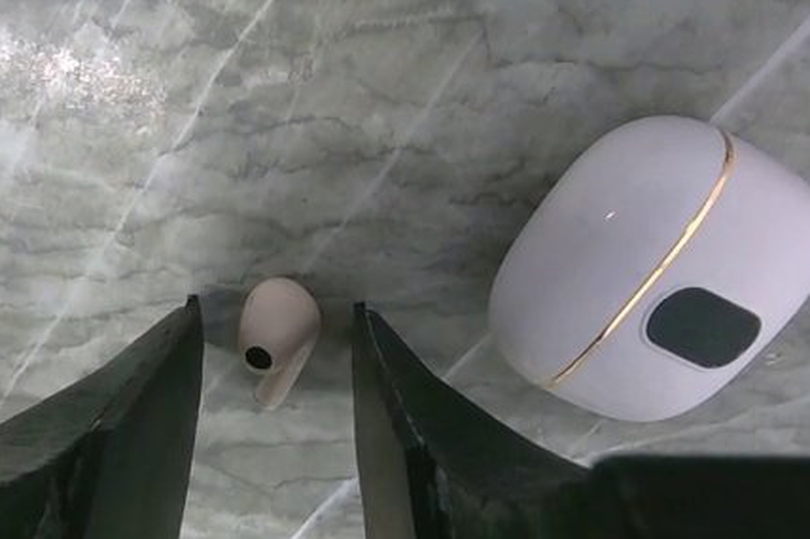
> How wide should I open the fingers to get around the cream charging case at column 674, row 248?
43 mm
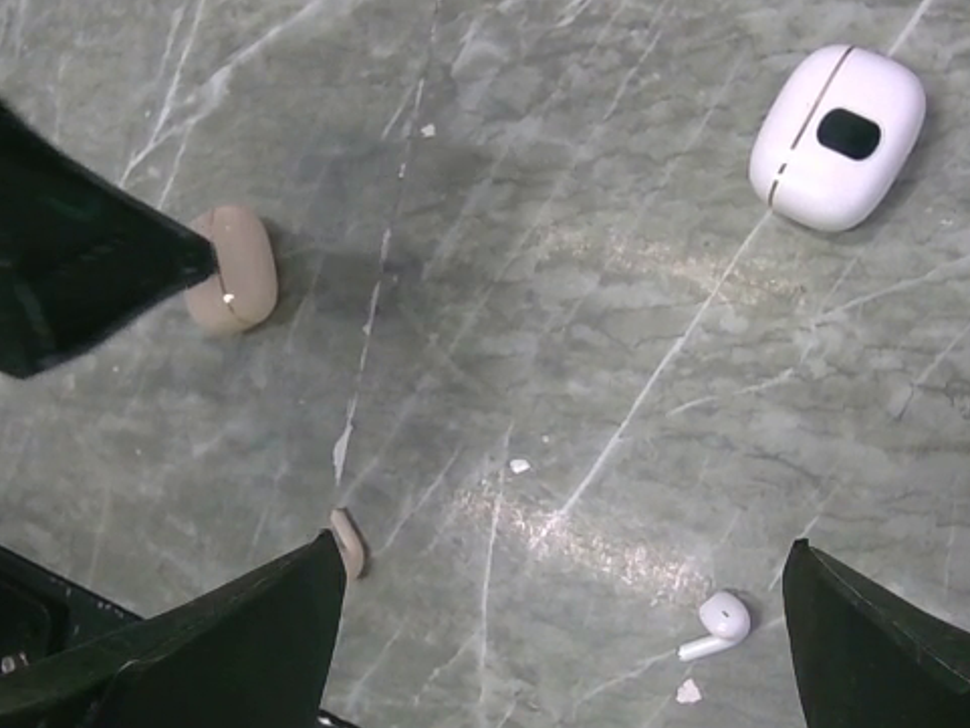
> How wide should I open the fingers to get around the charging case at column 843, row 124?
44 mm
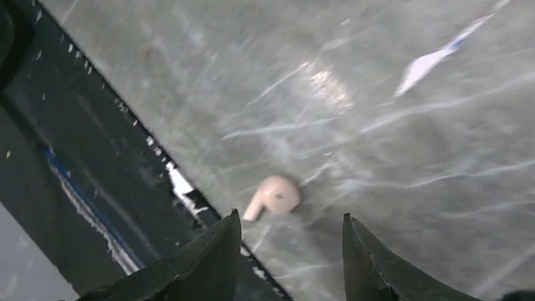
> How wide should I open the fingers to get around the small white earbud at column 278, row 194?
16 mm
